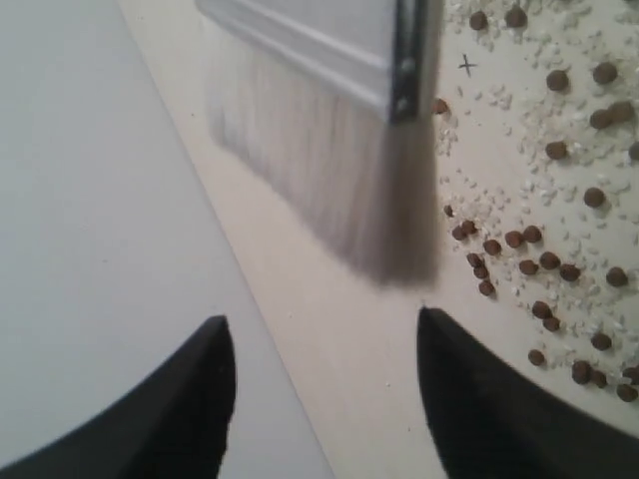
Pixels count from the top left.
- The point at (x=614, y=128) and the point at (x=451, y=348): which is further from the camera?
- When the point at (x=614, y=128) and the point at (x=451, y=348) are compared by camera distance, the farther is the point at (x=614, y=128).
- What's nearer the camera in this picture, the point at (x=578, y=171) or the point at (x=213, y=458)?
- For the point at (x=578, y=171) versus the point at (x=213, y=458), closer to the camera is the point at (x=213, y=458).
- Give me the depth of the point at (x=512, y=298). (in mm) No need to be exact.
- In camera coordinates, the point at (x=512, y=298) has a depth of 250 millimeters.
